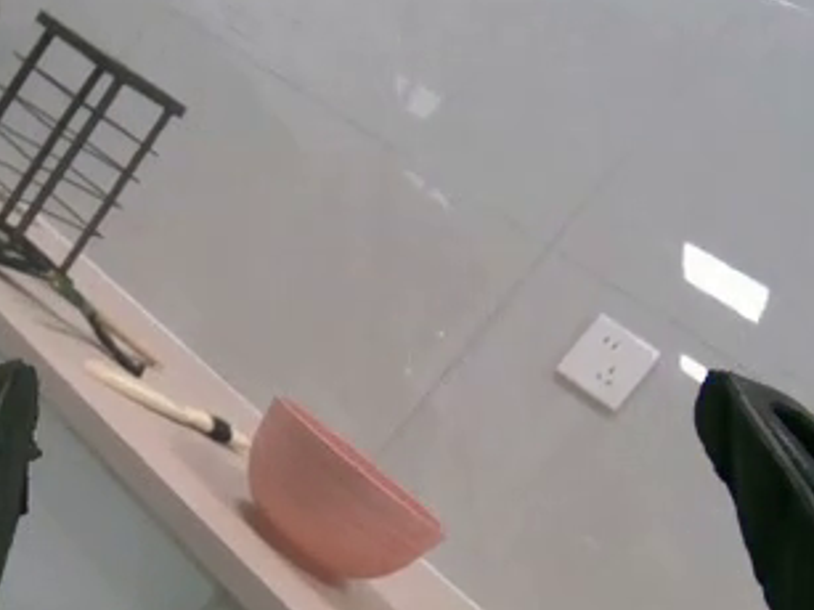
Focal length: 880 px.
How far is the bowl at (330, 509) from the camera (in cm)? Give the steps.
Physical size ≈ 12.0 cm
Edges: (253, 446), (402, 569)
Size in pixels = √((402 - 253)² + (569 - 446)²) = 193 px
Distance = focal length · physical size / size in pixels = 880 · 12.0 / 193 = 54.7 cm
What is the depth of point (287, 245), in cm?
119.0
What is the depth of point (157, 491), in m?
0.477
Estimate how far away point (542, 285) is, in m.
1.023
